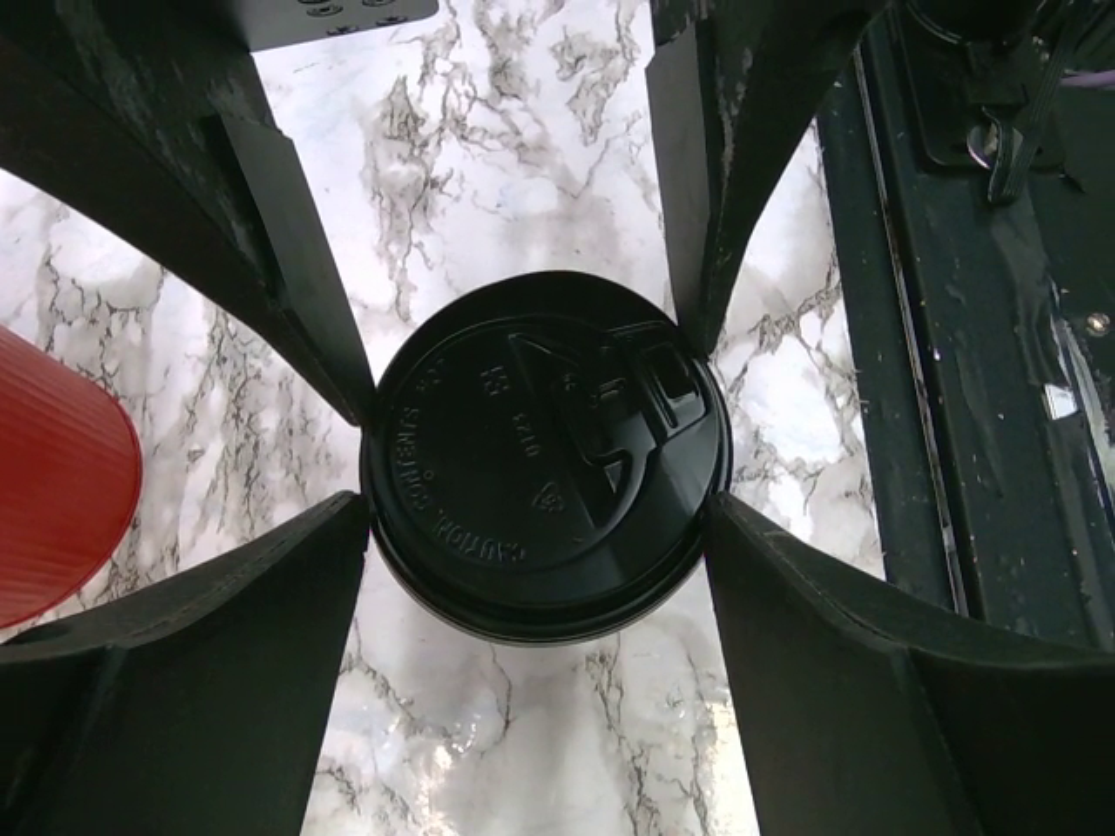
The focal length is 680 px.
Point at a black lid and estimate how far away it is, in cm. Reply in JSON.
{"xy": [547, 451], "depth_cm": 15.1}
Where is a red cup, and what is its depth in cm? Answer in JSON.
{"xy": [72, 457], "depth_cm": 23.1}
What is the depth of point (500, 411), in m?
0.156
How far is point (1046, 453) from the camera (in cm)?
28.9
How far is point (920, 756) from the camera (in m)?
0.061
